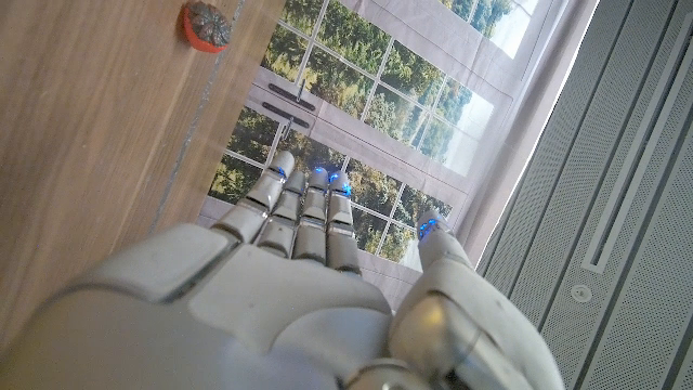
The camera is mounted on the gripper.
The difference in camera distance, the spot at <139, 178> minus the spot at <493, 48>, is -48.0 cm.
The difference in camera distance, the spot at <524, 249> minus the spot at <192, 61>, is 107.8 cm.
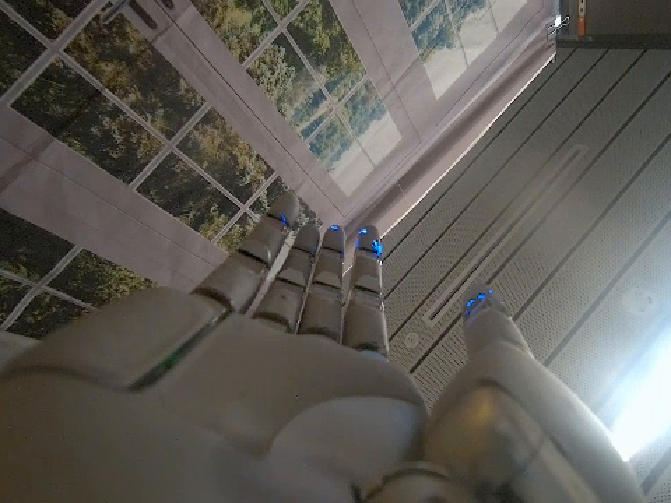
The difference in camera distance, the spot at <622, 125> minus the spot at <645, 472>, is 60.4 cm.
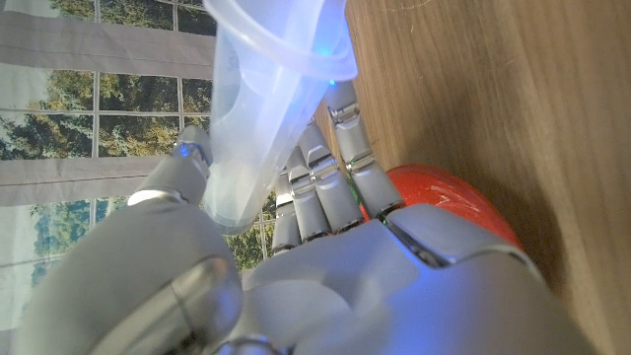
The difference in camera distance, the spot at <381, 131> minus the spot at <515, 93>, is 13.4 cm.
